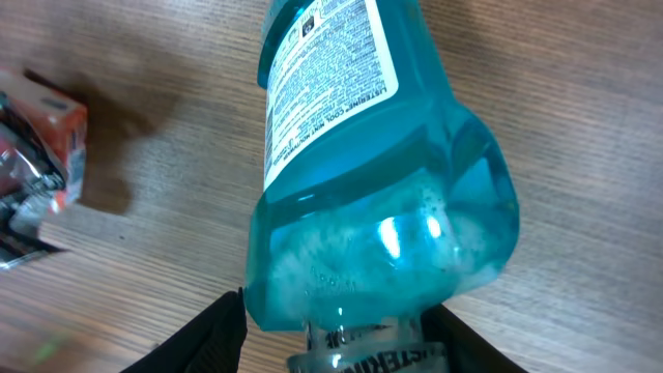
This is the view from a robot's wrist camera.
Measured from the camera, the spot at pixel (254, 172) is 20 centimeters away.
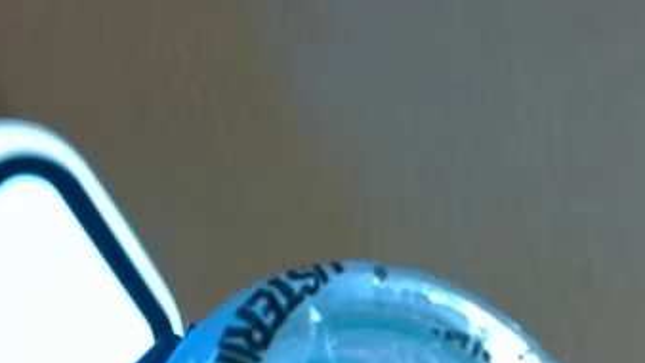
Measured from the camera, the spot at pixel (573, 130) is 21 centimeters away.
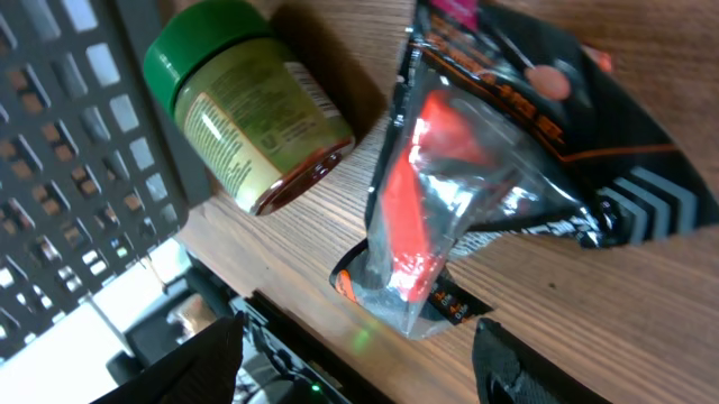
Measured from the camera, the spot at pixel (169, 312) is 249 centimeters away.
